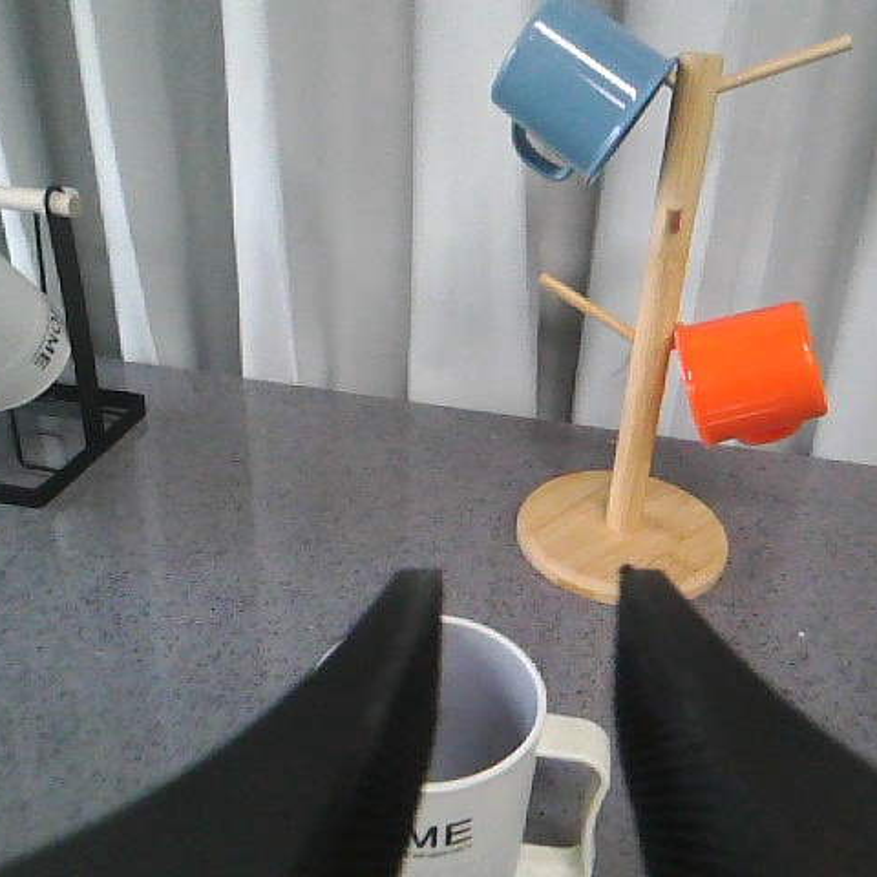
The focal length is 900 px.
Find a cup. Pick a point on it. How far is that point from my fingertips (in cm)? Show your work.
Where the fingertips would meet: pixel (549, 664), depth ≈ 11.7 cm
Cup: pixel (578, 77), depth ≈ 43.0 cm
Ahead = object depth - fingertip depth = 43.0 - 11.7 = 31.3 cm
Right of the fingertips ≈ 2.2 cm
Down from the fingertips ≈ -19.3 cm
Distance = √(ahead² + right² + down²) = √(31.3² + 2.2² + (-19.3)²) = 36.8 cm
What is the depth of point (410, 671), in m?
0.105
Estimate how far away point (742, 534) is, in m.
0.589
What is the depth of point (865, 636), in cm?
50.9
